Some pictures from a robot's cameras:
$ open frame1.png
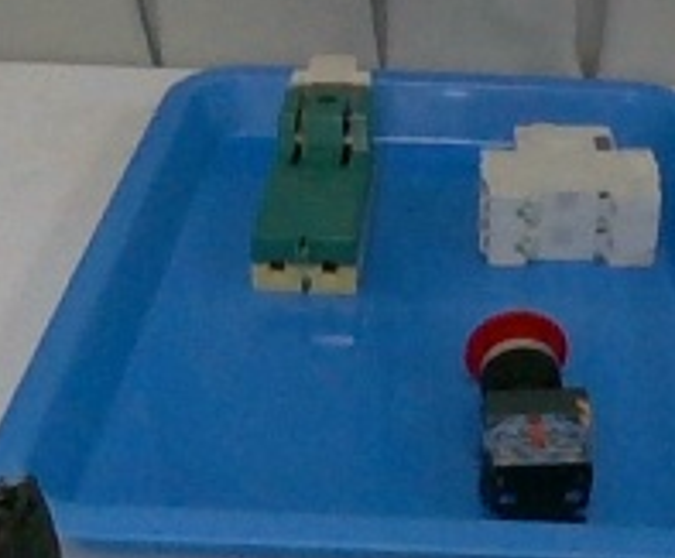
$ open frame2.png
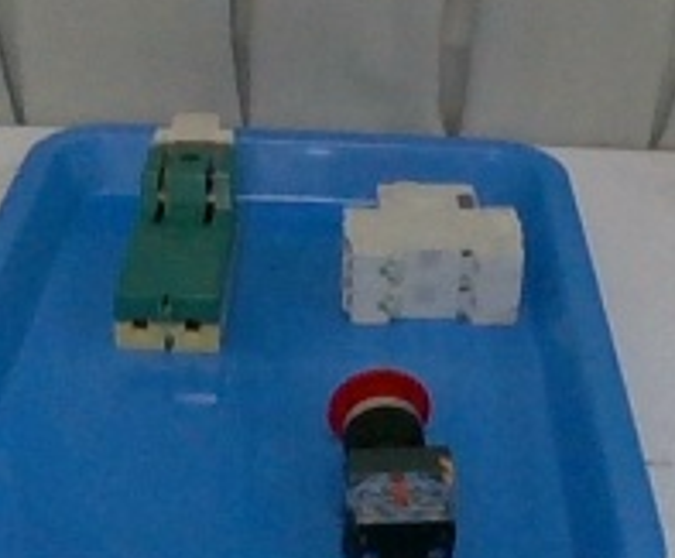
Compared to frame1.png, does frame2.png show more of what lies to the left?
no
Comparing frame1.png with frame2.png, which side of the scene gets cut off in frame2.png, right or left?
left
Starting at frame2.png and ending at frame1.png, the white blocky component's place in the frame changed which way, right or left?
right
